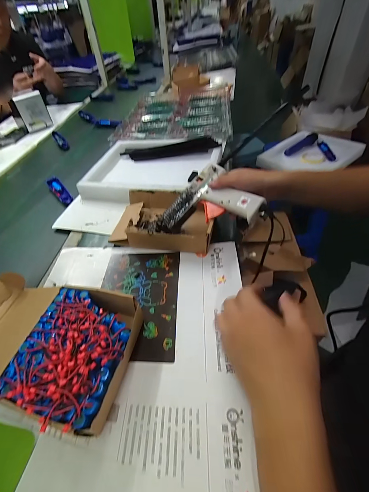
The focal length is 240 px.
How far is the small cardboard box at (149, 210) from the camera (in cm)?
53.0
